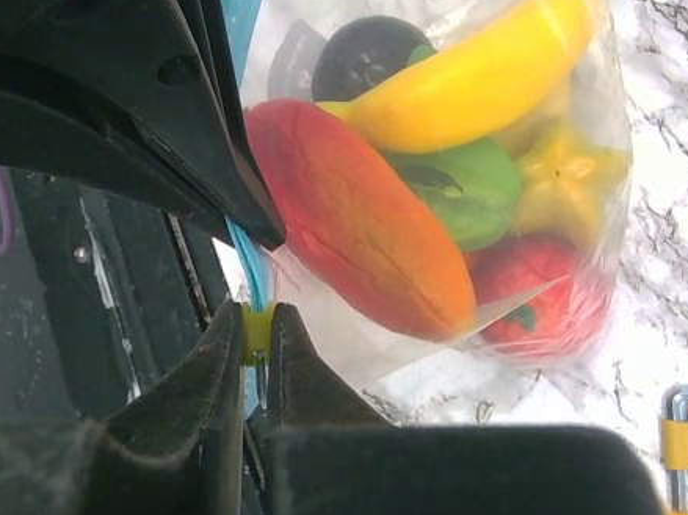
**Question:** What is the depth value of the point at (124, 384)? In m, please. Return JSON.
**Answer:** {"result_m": 0.43}

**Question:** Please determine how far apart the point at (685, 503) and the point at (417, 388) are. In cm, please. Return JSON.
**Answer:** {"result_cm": 14}

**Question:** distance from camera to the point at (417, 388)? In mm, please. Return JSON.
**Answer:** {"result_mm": 366}

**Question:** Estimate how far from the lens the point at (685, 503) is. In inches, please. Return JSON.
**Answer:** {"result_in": 12}

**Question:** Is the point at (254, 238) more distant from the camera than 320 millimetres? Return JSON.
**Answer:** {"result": false}

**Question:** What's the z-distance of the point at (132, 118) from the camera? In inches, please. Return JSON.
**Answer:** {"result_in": 5}

